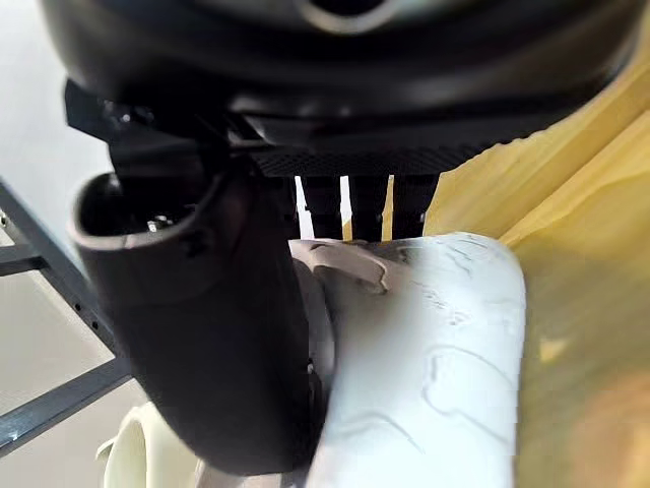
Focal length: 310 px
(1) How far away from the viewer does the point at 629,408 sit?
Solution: 6 centimetres
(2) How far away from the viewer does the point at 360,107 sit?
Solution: 5 centimetres
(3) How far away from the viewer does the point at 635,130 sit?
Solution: 12 centimetres
